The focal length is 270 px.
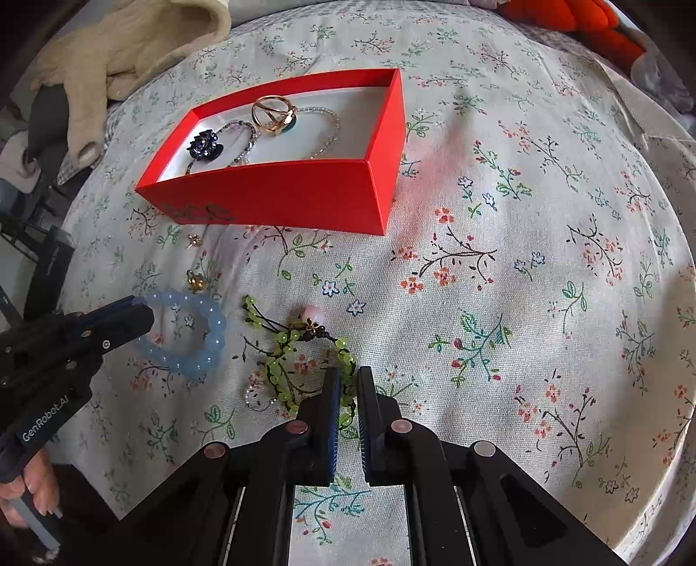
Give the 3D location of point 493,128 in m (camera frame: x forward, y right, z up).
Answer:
(0.154, 0.113, 0.140)

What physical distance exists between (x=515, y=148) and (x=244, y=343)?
0.233 metres

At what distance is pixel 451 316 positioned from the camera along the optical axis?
0.130m

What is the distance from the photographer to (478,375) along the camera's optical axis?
12.0 centimetres

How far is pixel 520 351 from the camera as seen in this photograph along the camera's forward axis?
118 mm

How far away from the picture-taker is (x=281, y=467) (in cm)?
6.0

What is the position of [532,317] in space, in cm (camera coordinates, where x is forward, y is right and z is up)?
(12.0, 9.9, -0.6)

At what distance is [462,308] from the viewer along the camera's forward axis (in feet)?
0.427

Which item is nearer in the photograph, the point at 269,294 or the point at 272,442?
the point at 272,442

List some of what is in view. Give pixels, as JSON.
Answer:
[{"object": "green bead bracelet", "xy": [283, 362]}]

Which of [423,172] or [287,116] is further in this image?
[423,172]

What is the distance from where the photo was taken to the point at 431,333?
13.0cm

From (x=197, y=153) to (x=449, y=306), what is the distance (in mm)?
194

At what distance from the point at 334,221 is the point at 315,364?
77mm

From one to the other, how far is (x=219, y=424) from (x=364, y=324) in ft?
0.327

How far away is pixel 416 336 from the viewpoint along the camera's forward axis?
0.430 ft

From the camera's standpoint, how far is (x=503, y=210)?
139 mm

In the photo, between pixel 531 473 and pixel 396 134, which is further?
pixel 396 134
